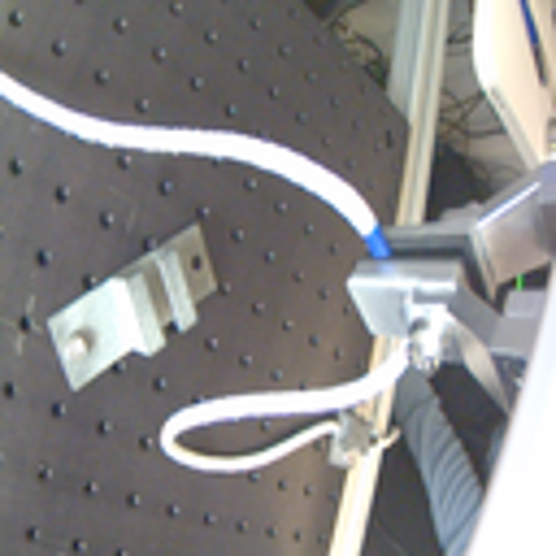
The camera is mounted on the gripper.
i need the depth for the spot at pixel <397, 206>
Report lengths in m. about 0.358 metres
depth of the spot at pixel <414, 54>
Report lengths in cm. about 41.3 centimetres
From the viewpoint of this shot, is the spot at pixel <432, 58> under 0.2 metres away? no
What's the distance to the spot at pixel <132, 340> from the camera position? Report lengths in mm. about 220 millimetres
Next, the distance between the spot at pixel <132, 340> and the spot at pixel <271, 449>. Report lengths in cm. about 10.3 centimetres
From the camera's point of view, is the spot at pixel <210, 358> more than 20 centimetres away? yes
